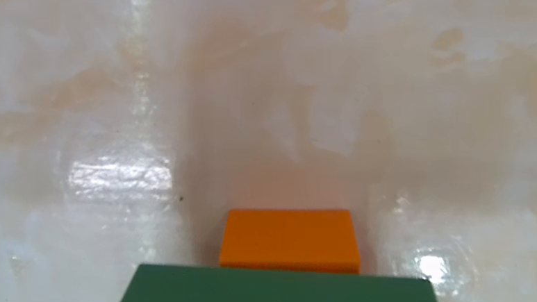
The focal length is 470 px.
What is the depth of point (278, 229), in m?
0.115
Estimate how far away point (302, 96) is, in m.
0.113
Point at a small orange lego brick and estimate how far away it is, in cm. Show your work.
Location: (274, 239)
Endpoints: (224, 237), (356, 242)
Size in pixels = √((356 − 224)² + (242 − 237)²) = 132 px
Actual size ≈ 3.2 cm
Depth = focal length × actual size ÷ size in pixels = 470 × 3.2 ÷ 132 = 11.4 cm
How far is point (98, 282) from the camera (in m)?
0.131
